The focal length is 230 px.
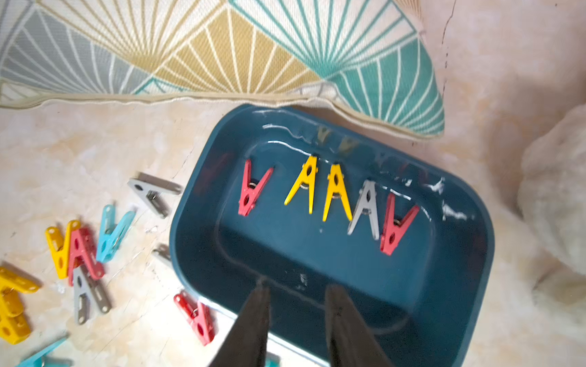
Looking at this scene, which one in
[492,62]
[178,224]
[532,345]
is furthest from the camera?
[492,62]

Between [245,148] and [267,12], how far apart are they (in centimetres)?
13.4

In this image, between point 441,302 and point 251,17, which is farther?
point 441,302

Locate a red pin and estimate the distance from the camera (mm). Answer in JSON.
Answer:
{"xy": [195, 317], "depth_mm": 238}

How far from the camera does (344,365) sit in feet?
0.23

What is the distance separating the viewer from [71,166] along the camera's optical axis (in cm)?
27.6

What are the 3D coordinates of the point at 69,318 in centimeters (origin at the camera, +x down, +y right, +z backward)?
(13.7, -24.4, -25.7)

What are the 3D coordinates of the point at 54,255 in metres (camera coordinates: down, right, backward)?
(0.073, -0.260, -0.254)

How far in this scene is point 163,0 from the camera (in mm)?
142

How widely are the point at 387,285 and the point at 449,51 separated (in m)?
0.26

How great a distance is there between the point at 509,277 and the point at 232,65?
323 millimetres

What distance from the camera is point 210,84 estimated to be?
17.7 cm

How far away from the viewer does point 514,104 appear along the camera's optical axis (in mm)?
255

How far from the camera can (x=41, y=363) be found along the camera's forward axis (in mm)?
250

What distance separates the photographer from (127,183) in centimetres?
26.9

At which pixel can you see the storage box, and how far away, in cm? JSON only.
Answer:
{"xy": [444, 292], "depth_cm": 20.3}

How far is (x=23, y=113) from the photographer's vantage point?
286mm

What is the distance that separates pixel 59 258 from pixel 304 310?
0.27m

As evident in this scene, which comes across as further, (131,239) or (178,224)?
(131,239)
